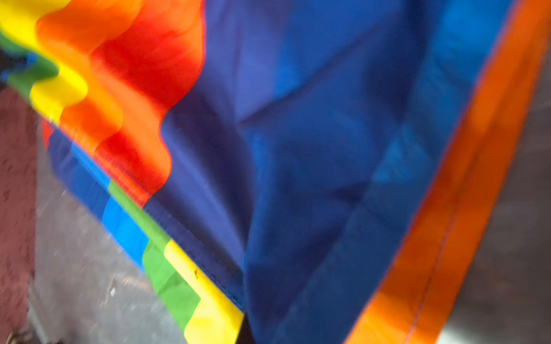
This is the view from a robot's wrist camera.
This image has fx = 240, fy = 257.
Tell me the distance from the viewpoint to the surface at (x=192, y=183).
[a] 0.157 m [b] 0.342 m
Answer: [a]
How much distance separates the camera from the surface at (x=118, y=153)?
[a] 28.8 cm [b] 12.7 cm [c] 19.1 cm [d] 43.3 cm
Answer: [c]
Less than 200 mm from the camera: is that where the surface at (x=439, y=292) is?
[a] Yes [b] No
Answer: [a]
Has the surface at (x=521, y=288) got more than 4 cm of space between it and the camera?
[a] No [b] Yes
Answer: [b]
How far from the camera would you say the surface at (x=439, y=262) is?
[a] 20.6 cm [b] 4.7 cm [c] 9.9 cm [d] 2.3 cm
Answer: [c]
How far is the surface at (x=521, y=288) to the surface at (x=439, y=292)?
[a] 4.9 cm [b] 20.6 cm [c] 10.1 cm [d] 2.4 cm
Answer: [d]
